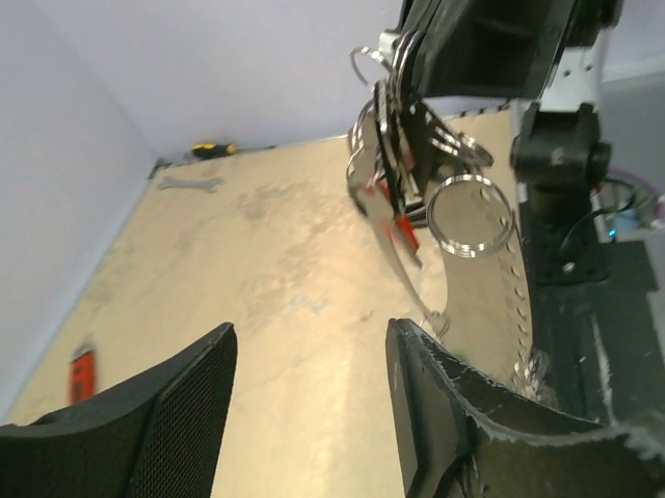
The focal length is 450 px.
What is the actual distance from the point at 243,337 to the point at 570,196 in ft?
1.38

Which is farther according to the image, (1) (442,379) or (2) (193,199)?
(2) (193,199)

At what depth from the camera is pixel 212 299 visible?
652 millimetres

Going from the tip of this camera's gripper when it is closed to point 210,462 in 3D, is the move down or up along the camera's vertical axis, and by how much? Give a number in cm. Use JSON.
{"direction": "down", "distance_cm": 3.0}

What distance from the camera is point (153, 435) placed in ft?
0.26

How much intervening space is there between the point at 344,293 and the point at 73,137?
60.2 centimetres

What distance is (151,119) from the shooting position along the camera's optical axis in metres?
0.93

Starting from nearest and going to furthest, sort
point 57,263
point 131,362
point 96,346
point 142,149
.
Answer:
point 131,362 → point 96,346 → point 57,263 → point 142,149

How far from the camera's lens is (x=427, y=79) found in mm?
124

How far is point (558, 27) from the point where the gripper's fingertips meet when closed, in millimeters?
148

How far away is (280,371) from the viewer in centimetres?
53.3

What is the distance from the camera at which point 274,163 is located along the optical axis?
2.686 feet

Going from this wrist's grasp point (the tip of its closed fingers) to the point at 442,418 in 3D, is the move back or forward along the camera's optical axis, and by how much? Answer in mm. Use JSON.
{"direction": "back", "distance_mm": 62}

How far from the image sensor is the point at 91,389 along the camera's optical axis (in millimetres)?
610

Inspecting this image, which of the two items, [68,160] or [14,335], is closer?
[14,335]

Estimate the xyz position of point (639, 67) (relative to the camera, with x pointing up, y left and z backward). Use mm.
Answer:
(263, -445, -633)

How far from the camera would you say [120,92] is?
0.89 meters

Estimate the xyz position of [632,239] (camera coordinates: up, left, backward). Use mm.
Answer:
(11, -325, -473)

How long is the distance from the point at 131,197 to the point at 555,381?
840 millimetres

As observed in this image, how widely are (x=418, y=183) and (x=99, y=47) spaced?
0.89m

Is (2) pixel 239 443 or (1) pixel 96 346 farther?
(1) pixel 96 346

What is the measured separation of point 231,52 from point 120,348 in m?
0.51

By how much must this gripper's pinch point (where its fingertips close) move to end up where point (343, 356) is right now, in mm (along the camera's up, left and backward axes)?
(-99, -18, -366)

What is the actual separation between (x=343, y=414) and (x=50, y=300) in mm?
569

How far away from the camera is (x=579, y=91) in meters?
0.41

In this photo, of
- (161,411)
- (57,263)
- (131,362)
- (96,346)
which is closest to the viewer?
(161,411)

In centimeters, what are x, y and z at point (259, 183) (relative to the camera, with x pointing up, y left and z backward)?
(11.7, 13.0, -79.6)
